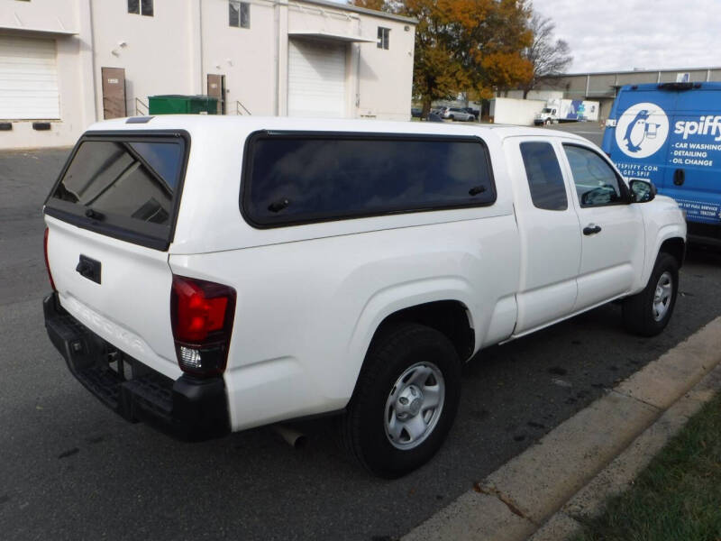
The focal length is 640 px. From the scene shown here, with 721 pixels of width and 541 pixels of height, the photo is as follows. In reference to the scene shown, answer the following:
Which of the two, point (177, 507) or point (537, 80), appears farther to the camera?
point (537, 80)

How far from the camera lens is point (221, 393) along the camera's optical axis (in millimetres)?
2539

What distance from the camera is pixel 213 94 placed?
25.2 metres

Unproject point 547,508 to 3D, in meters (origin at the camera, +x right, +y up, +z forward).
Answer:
(0.90, -1.15, 3.08)

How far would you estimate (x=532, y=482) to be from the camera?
10.7ft

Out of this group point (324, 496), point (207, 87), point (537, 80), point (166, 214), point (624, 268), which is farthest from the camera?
point (537, 80)

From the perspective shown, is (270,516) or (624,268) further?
(624,268)

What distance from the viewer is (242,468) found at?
3404 mm

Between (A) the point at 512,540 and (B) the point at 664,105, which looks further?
(B) the point at 664,105

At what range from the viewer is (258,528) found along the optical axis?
9.55 feet

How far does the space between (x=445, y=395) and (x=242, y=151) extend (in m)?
1.70

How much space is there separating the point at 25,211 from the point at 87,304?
962 cm

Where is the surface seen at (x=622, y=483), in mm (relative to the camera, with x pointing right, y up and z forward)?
(1302, -1060, 3172)

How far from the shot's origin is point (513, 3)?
46656mm

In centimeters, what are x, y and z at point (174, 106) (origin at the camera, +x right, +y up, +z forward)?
(-578, 508, 1980)

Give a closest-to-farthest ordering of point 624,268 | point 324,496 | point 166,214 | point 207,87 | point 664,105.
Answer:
point 166,214, point 324,496, point 624,268, point 664,105, point 207,87

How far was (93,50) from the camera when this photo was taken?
21.9m

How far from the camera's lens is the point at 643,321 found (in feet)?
17.6

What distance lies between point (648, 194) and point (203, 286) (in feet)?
12.9

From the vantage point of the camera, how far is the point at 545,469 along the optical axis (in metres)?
3.39

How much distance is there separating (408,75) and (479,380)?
30.7 metres

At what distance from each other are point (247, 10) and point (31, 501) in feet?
83.9

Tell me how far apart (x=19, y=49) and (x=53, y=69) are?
121 cm
